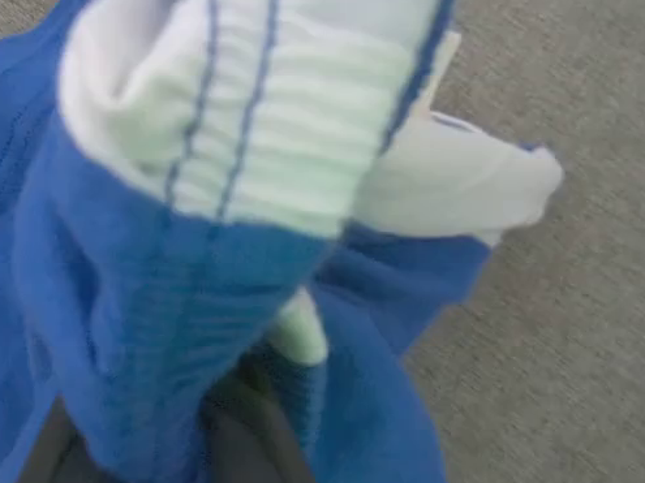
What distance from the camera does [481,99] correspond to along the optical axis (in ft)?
0.680

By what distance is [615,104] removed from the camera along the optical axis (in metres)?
0.213

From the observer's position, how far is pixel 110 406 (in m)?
0.067

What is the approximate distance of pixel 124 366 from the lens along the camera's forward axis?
0.066 m

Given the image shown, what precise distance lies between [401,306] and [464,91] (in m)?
0.071

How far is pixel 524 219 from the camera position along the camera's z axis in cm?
19.2

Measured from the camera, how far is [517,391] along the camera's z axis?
0.200m

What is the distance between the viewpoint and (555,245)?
20.5cm

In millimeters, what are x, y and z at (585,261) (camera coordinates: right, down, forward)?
(73, 5, 206)

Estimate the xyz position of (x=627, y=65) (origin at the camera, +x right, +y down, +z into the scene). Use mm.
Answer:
(90, -53, 216)

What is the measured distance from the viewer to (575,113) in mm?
211

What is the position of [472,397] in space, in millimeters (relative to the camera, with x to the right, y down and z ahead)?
(41, 44, 198)

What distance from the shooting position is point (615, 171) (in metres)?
0.210

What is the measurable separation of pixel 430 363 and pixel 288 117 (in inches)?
5.86
